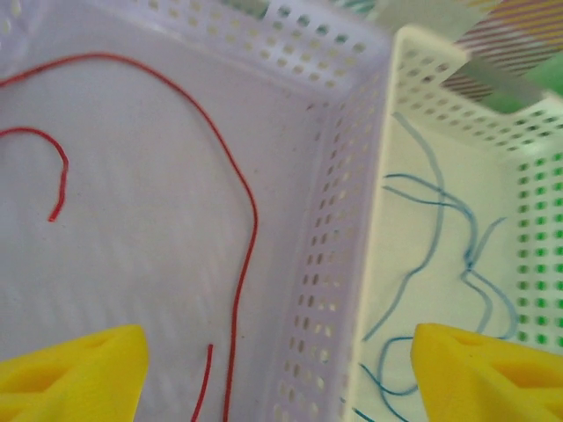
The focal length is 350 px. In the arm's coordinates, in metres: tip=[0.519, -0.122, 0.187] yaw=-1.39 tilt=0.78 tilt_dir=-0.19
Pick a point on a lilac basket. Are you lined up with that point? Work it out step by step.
Lilac basket: pixel (325, 220)
Going straight down, the gripper lands at: (199, 320)
Error right in the picture ≈ 0.084 m
Error up in the picture ≈ 0.070 m
Picture right, in the arm's axes = (cos(yaw), sin(yaw)) = (cos(-1.39), sin(-1.39)) = (0.180, -0.984)
Picture up, in the arm's axes = (-sin(yaw), cos(yaw)) = (0.984, 0.180)
Move = error right × picture right + error up × picture up = 0.084 × (0.180, -0.984) + 0.070 × (0.984, 0.180) = (0.084, -0.070) m
New position = tip + move = (0.519, -0.122) + (0.084, -0.070) = (0.603, -0.192) m
Distance to move = √(0.084² + (-0.070)²) = 0.109 m
Lined up (within 0.02 m)? 0.109 ≥ 0.02, so no
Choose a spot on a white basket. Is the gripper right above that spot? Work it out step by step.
White basket: pixel (457, 97)
Going straight down, the gripper lands at: (199, 320)
Error right in the picture ≈ 0.202 m
Error up in the picture ≈ 0.182 m
Picture right, in the arm's axes = (cos(yaw), sin(yaw)) = (cos(-1.39), sin(-1.39)) = (0.180, -0.984)
Picture up, in the arm's axes = (-sin(yaw), cos(yaw)) = (0.984, 0.180)
Move = error right × picture right + error up × picture up = 0.202 × (0.180, -0.984) + 0.182 × (0.984, 0.180) = (0.215, -0.166) m
New position = tip + move = (0.519, -0.122) + (0.215, -0.166) = (0.734, -0.288) m
Distance to move = √(0.215² + (-0.166)²) = 0.272 m
Lined up (within 0.02 m)? 0.272 ≥ 0.02, so no
